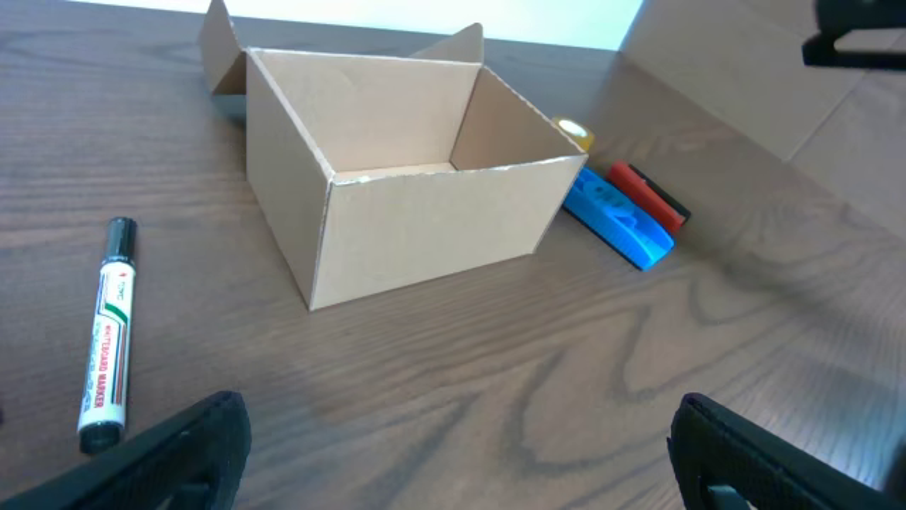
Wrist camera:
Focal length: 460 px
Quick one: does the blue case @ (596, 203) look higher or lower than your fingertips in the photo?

higher

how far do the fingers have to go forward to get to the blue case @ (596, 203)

roughly 33.9 cm

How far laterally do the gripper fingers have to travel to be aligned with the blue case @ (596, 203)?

right 13.1 cm

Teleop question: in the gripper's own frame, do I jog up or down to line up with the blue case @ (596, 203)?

down

